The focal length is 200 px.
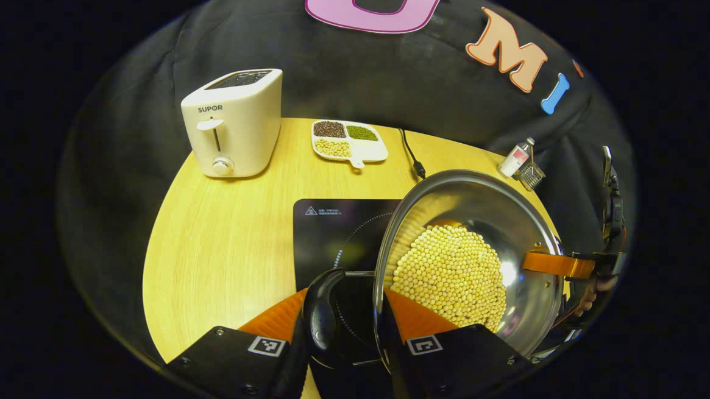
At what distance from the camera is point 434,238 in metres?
0.209

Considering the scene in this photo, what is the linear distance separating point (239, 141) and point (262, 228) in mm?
134

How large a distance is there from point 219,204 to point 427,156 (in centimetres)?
45.8

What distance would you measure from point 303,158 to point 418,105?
1.122 feet

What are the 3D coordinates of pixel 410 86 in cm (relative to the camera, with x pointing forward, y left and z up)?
(38.7, -13.7, 31.1)

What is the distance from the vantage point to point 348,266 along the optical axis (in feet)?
0.592

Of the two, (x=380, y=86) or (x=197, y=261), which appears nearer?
(x=197, y=261)

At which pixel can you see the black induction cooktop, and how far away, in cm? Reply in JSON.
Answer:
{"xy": [331, 226], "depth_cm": 20.5}

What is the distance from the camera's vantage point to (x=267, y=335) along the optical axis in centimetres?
6.6

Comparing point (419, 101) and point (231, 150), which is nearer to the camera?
point (231, 150)

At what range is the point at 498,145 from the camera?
0.590 m

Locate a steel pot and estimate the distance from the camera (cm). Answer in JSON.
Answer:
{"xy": [473, 202], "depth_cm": 20.9}

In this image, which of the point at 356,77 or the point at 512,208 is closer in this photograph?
the point at 512,208

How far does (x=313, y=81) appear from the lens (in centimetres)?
35.2

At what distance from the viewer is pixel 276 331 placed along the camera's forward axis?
73 mm

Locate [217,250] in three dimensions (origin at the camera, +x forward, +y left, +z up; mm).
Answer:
(188, 168, -70)

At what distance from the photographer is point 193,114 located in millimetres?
155

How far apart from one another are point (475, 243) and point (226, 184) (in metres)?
0.369

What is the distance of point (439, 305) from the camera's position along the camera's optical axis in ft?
0.519

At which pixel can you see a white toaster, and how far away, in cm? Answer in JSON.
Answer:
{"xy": [233, 122], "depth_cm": 18.5}
